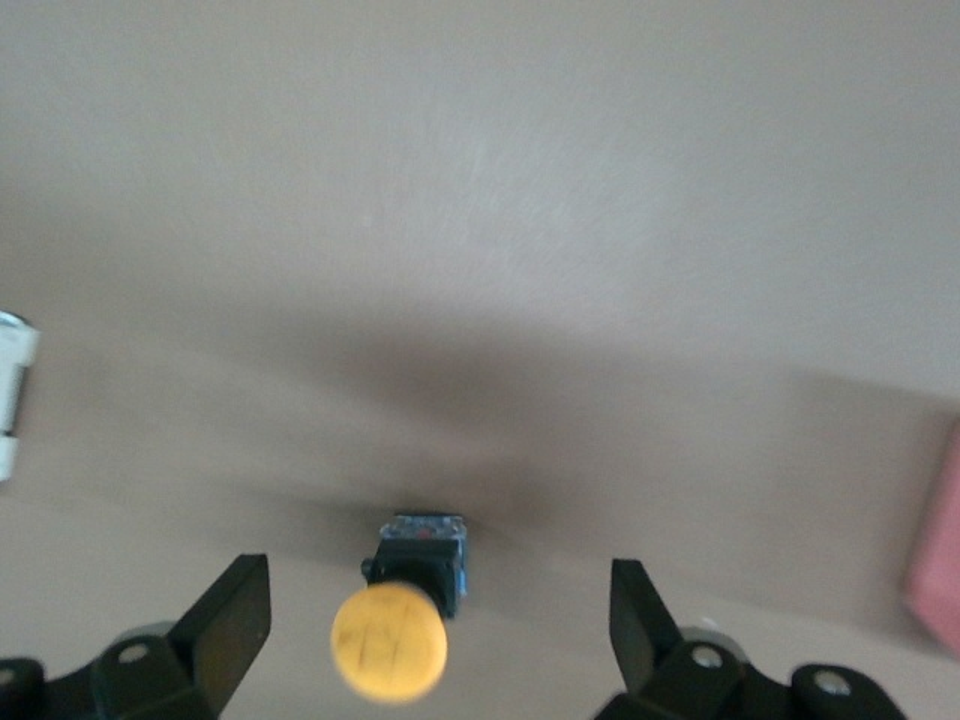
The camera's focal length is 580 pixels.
Q: How far in front of the end effector tip, along its axis, is the yellow button at pixel 389,644? Use a full sentence.
A: Along where the gripper points, the separation between its tips and the yellow button at pixel 389,644 is 1.8 centimeters.
Q: In the wrist cam view, is the yellow button at pixel 389,644 up or down from where the gripper points, and by how much? Use a full sentence.
A: In the tool frame, the up-or-down offset from the tool line to the yellow button at pixel 389,644 is 3.3 centimeters down.
Q: How far do I need to slide sideways to line up with the yellow button at pixel 389,644? Use a full sentence.
A: The horizontal offset in the image from the tool tip to the yellow button at pixel 389,644 is 1.9 centimeters left.
